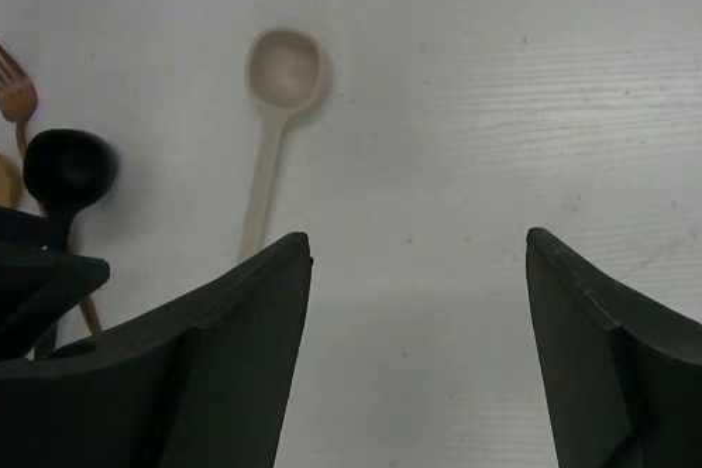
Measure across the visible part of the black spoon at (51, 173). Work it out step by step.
Real span: about 4.5 cm
Endpoints: (25, 155), (93, 203)
Span in the image = sqrt((93 - 25)^2 + (203 - 155)^2) = 83 px
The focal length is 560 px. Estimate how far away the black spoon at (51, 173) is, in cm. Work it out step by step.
Depth = focal length * real span / span in the image = 560 * 4.5 / 83 = 30.4 cm
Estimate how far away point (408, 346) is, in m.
0.311
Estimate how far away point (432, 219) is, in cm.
31.4
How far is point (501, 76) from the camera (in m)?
0.316
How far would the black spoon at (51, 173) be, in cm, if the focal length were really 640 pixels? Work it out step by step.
Depth = focal length * real span / span in the image = 640 * 4.5 / 83 = 34.7 cm
